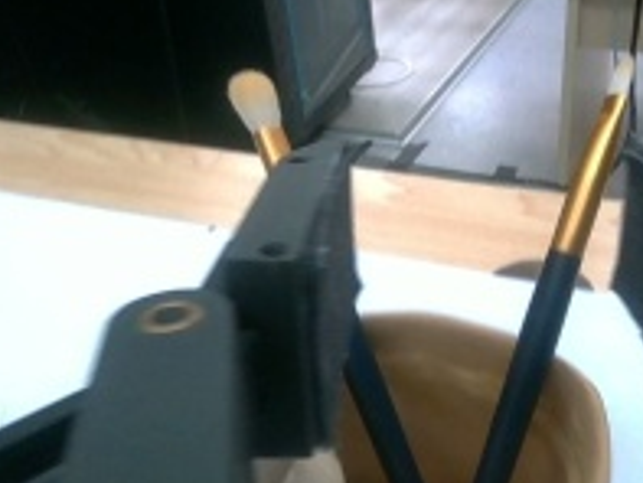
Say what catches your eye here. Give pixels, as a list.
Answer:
- holder (468, 478)

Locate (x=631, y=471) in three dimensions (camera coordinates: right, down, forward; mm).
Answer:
(95, 71, 207)

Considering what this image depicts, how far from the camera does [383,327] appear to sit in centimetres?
16.6

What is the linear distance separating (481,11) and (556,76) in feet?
2.193

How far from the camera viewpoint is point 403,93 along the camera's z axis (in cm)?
204.0

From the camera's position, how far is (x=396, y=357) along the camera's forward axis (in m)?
0.170

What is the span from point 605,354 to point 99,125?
1.424m

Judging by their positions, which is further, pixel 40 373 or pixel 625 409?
pixel 40 373

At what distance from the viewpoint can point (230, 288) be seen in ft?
0.254

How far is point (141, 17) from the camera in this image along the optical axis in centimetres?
132.5

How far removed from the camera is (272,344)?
7.9cm

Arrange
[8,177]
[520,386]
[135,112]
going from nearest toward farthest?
[520,386]
[8,177]
[135,112]

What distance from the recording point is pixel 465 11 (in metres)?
2.581

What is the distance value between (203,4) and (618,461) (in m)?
1.288

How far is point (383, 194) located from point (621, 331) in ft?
0.555

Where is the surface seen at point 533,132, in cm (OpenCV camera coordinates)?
(54.4, -28.0, 175.1)

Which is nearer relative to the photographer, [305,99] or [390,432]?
[390,432]

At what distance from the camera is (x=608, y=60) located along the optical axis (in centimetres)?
134.5
